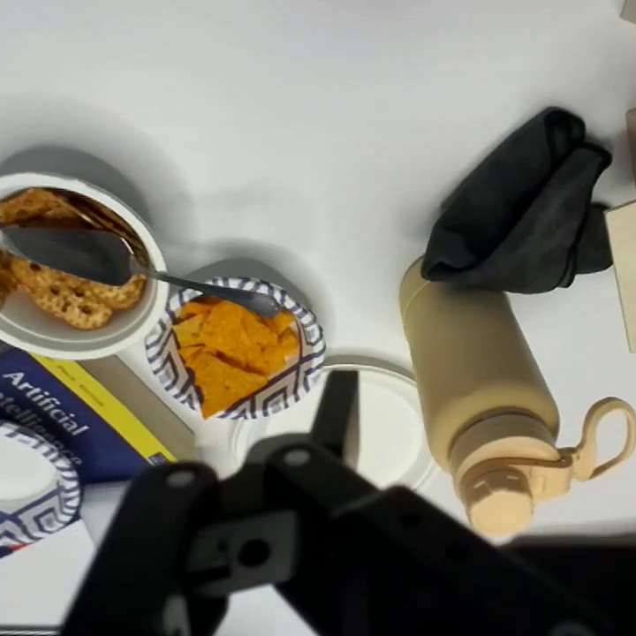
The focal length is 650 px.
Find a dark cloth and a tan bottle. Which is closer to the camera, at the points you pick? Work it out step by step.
Dark cloth: pixel (518, 237), depth ≈ 49.2 cm
Tan bottle: pixel (491, 413), depth ≈ 40.2 cm
Depths: 40.2 < 49.2
Answer: tan bottle
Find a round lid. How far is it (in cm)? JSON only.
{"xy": [392, 460], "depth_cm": 70.0}
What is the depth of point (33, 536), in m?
0.593
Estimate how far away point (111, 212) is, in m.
0.478
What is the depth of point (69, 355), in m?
0.516
